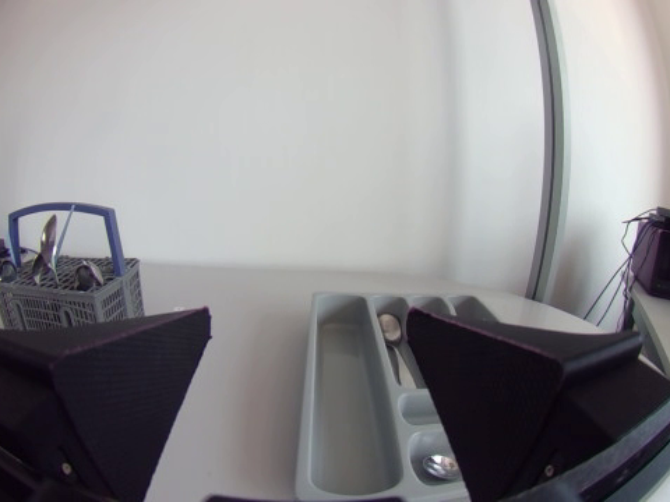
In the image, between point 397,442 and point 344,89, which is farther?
point 344,89

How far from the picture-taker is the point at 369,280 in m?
0.758

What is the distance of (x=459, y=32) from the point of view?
0.687 meters

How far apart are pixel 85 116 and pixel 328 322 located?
0.890 meters

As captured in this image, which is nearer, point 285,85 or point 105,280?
point 105,280

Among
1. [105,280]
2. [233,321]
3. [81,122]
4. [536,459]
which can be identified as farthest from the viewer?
[81,122]

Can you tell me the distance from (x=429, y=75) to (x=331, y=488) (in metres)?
0.866

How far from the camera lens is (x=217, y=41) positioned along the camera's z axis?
64.9cm

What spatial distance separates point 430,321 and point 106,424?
3.84 inches

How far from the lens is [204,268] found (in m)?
0.771

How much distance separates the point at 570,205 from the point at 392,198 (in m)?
0.631

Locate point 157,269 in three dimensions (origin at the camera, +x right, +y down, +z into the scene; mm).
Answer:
(-453, 53, 722)

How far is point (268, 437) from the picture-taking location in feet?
0.897

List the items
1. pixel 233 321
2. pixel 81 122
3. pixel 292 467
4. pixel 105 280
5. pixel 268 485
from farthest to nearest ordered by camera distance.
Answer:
pixel 81 122 → pixel 233 321 → pixel 105 280 → pixel 292 467 → pixel 268 485

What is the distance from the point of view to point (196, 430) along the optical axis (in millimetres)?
264

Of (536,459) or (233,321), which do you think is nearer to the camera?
(536,459)

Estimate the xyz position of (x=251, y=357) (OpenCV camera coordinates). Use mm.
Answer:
(-113, 150, 414)

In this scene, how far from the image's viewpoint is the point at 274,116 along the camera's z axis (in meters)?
0.720

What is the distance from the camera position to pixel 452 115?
0.749m

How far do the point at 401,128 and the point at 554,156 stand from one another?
38.9cm

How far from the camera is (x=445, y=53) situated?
0.703 meters

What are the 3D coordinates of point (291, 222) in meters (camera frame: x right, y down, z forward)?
(-0.110, -0.072, 0.792)

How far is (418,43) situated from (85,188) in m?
1.031
